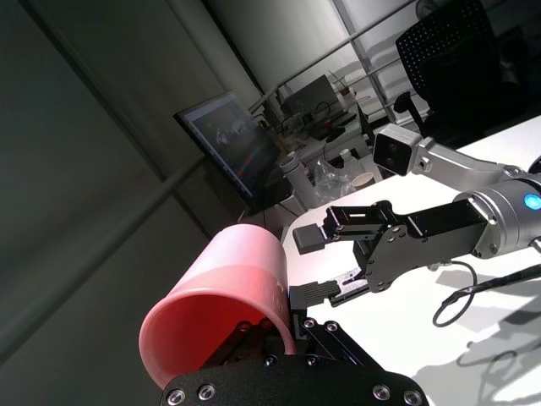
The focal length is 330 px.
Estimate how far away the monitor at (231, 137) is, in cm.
117.9
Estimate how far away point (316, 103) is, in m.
2.13
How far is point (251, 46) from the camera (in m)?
2.98
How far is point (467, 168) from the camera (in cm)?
29.9
